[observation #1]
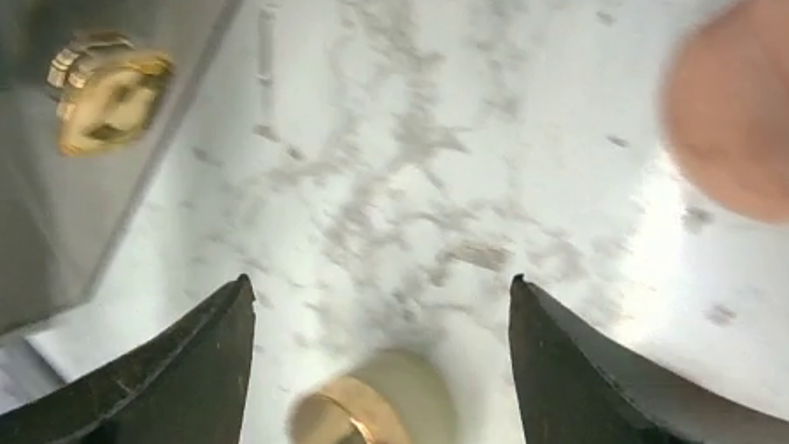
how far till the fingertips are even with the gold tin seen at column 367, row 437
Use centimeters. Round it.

about 2 cm

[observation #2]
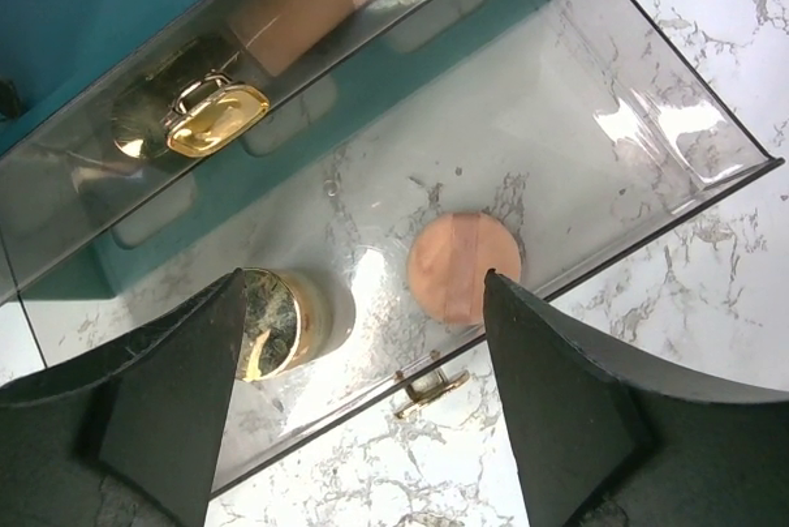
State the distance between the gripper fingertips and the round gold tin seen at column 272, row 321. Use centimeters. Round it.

about 11 cm

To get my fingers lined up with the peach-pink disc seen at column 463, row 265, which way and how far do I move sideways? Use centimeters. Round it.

right by 5 cm

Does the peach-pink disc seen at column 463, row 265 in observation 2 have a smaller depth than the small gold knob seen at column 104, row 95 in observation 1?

no

